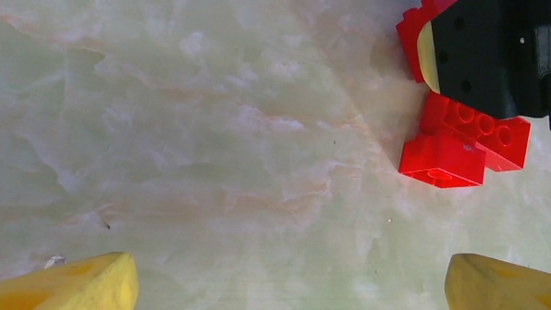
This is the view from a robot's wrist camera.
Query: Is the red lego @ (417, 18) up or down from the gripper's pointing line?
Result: up
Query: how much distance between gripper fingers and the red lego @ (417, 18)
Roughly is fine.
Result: 0.17 meters
